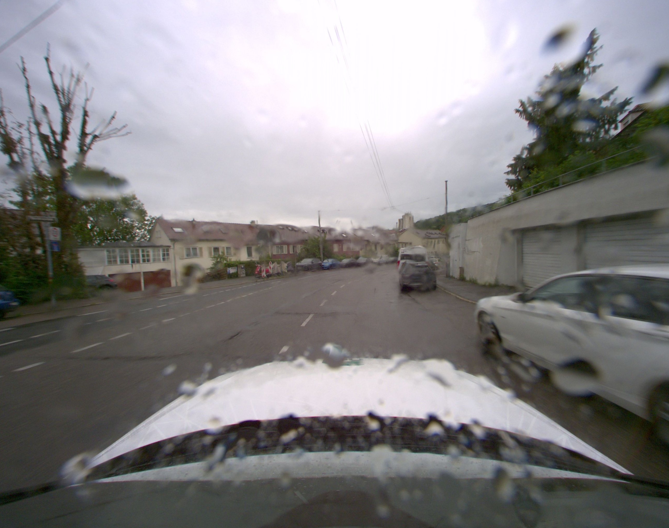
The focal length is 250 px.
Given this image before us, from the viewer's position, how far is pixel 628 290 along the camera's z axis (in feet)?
7.95

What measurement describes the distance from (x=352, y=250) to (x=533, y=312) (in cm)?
5323

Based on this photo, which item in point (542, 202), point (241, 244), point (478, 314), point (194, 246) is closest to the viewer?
point (478, 314)

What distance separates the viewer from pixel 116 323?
22.2 ft

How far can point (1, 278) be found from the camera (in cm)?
1267

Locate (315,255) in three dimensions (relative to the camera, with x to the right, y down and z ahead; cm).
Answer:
(-283, -134, 3754)

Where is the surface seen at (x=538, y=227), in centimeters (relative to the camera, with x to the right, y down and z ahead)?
(826, -147, 999)

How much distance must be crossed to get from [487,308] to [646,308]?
2.00 meters

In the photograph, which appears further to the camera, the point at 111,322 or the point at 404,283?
the point at 404,283

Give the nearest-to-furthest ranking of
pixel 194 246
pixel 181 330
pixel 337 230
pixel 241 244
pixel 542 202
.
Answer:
pixel 181 330, pixel 542 202, pixel 194 246, pixel 241 244, pixel 337 230

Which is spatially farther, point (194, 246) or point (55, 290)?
point (194, 246)

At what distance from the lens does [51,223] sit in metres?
11.0

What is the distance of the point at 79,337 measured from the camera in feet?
18.3

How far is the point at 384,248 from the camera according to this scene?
2522 inches

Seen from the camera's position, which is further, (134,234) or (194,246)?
(134,234)

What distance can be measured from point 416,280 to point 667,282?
428 inches

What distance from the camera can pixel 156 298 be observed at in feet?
40.3

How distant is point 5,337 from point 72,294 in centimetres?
850

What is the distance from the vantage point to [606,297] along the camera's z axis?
7.76 feet

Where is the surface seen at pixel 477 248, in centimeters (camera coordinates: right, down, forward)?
(852, -93, 1483)

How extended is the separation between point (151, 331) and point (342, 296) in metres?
7.21

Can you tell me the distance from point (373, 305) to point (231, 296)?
21.8 feet

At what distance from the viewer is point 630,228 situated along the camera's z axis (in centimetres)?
655
